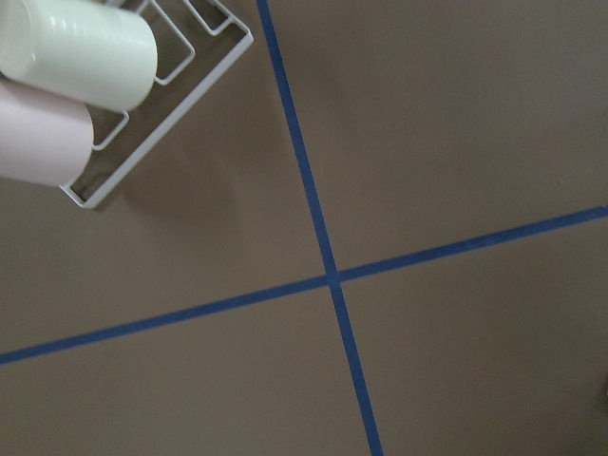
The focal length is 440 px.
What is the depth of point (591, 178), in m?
0.379
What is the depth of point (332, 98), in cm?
42.0
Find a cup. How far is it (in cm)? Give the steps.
Position in the image: (45, 127)
Opposite edges: (46, 92), (46, 183)
Span in pixels = 183 − 92 = 91 px
Real span ≈ 6.3 cm
Depth = focal length × real span ÷ span in pixels = 440 × 6.3 ÷ 91 = 30.5 cm
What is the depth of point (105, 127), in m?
0.450
